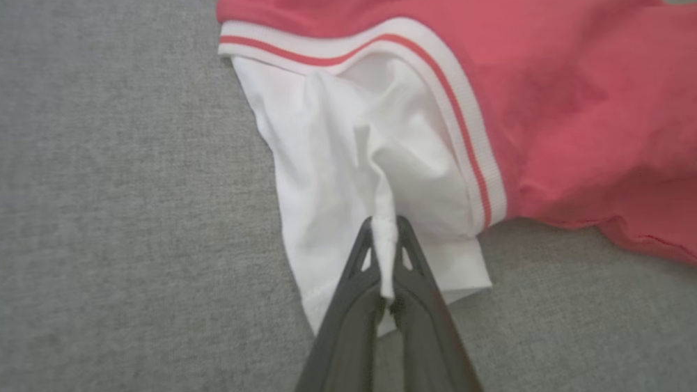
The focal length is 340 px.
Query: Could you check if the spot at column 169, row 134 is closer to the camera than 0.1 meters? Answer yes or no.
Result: no
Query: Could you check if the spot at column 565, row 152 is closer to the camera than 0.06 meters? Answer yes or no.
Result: no
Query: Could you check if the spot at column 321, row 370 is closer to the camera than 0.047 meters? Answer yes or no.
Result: no
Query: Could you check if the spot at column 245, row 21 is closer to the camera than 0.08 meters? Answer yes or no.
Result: no
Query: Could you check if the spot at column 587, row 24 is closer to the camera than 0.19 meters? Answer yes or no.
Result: yes
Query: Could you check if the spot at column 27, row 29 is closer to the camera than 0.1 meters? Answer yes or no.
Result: no
